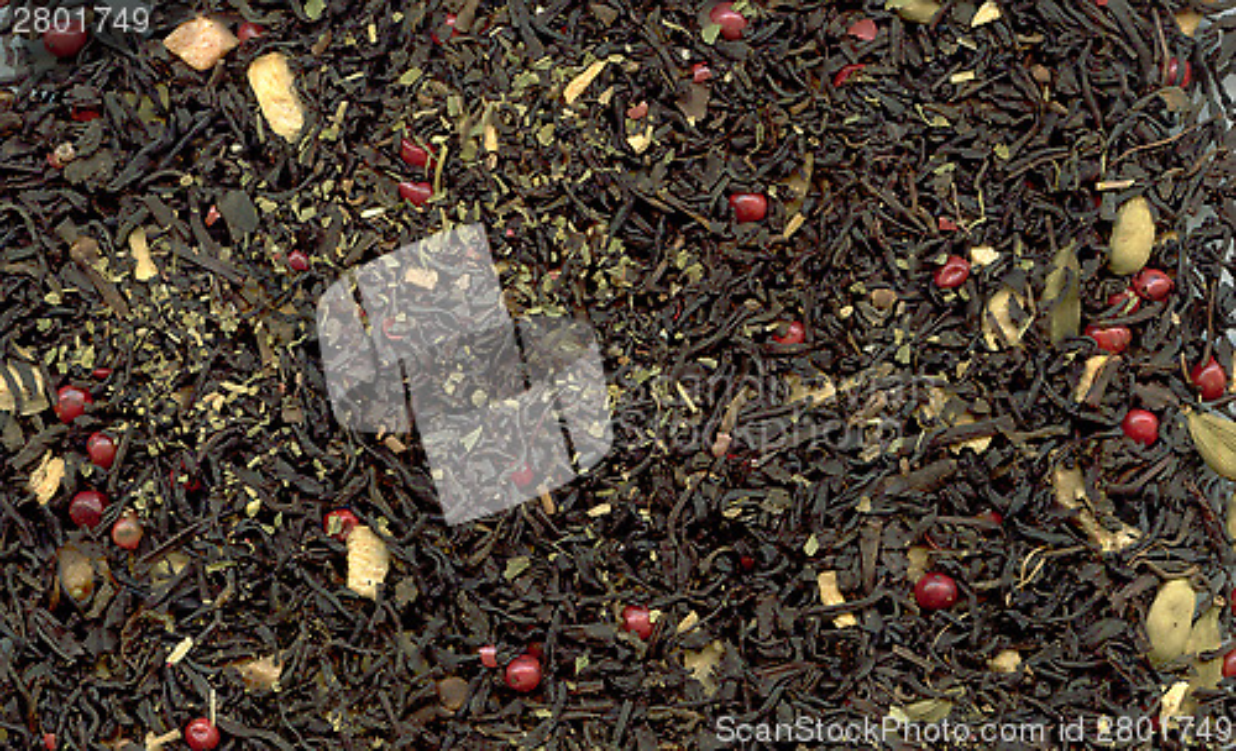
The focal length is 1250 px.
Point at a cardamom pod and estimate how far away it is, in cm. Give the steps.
Location: (1170, 621)
Edges: (1160, 663), (1180, 579)
Size in the image = sqrt((1180 - 1160)^2 + (663 - 579)^2) = 86 px
Real size ≈ 1.2 cm
Distance from the camera = focal length * real size / size in the image = 1250 * 1.2 / 86 = 17.4 cm
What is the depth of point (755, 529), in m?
0.17
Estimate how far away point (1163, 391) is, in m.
0.17
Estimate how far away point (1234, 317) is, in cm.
17.4
